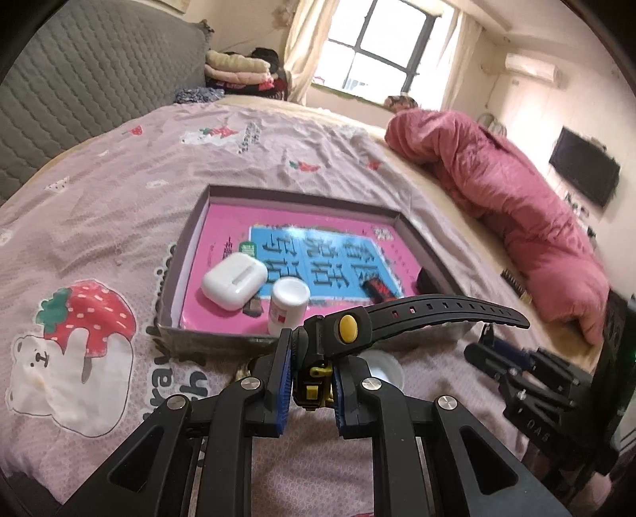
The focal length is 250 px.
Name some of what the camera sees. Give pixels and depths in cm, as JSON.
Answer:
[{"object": "watch", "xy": [402, 318], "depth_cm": 9.3}]

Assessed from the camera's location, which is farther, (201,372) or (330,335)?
(201,372)

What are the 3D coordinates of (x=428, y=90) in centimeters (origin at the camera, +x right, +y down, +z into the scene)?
(151.8, -242.6, 232.7)

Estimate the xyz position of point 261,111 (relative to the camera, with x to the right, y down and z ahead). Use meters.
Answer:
(-0.205, -0.632, 0.795)

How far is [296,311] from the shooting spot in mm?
167

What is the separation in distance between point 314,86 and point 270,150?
2.54 metres

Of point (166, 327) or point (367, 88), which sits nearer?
point (166, 327)

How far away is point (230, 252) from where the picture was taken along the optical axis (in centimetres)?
25.0

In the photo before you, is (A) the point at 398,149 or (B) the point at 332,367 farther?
(A) the point at 398,149

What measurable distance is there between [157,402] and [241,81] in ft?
6.35

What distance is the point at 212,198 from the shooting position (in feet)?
1.00

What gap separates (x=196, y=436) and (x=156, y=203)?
31.2 centimetres

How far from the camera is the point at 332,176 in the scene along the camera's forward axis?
1.631ft

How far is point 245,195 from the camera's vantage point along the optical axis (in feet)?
1.04

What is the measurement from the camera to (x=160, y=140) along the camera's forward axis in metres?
0.43

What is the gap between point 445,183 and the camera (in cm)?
81.1

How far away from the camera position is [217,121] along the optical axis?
61.2 centimetres

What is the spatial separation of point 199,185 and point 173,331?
27.9cm
